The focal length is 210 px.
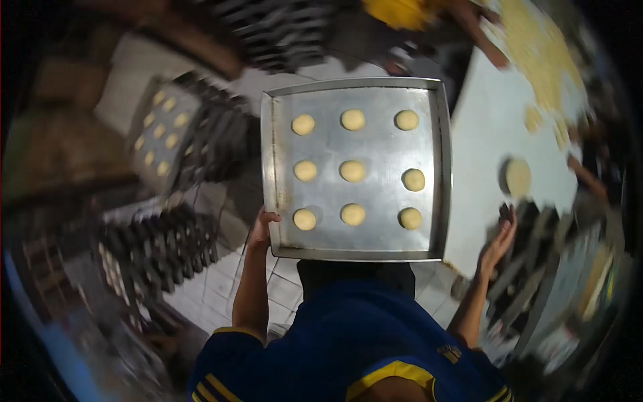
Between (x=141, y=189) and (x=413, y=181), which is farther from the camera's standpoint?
(x=141, y=189)

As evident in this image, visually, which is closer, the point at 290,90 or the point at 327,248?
the point at 290,90

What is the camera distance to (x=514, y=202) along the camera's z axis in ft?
1.794

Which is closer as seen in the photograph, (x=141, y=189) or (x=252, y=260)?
(x=252, y=260)

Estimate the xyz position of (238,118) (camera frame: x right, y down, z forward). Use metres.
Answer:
(-0.457, -0.470, 1.022)

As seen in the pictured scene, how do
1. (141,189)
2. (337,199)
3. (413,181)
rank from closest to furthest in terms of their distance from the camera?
1. (413,181)
2. (337,199)
3. (141,189)

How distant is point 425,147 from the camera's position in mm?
466

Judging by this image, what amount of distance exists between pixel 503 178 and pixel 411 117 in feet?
1.522

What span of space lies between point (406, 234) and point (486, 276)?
0.812 ft

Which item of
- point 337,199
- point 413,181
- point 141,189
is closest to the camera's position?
point 413,181

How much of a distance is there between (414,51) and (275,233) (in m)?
1.460

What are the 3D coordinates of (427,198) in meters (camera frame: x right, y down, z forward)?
(0.274, -0.013, 0.487)

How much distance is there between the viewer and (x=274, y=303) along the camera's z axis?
5.485 ft

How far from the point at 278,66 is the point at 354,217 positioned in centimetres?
115.2

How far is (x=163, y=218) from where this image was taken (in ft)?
3.983

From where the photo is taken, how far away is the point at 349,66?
1.205 m

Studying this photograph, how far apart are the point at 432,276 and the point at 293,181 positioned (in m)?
1.488

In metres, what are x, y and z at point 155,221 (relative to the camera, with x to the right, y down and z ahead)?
(-1.148, 0.119, 1.110)

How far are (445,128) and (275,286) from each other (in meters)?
1.633

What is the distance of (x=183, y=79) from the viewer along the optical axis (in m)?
0.697

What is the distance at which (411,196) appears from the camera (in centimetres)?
49.5

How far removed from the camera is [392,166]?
0.493m

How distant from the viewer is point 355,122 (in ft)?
1.570
